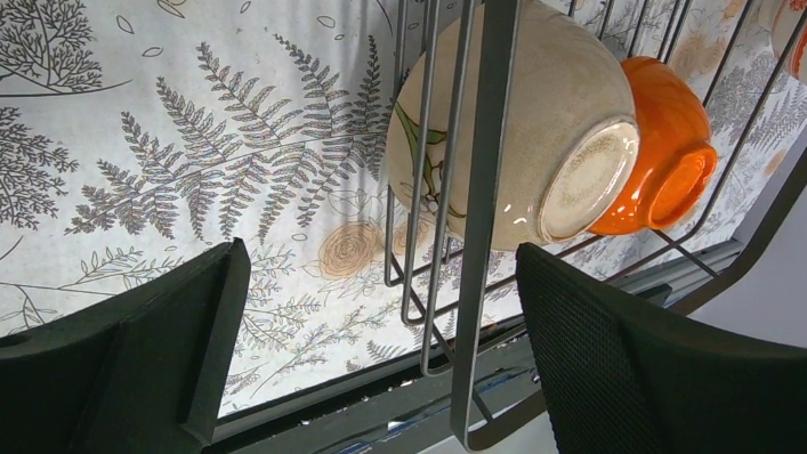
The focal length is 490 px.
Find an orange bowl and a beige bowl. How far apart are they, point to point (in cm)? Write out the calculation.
Orange bowl: at (667, 183), depth ≈ 26.3 cm
Beige bowl: at (570, 129), depth ≈ 17.8 cm
Difference across the image ≈ 8.7 cm
Depth difference = 26.3 − 17.8 = 8.5 cm
Straight-line distance = √(difference across the image² + depth difference²) = √(8.7² + 8.5²) = 12.2 cm
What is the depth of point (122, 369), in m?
0.08
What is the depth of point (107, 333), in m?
0.08
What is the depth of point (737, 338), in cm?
7.5
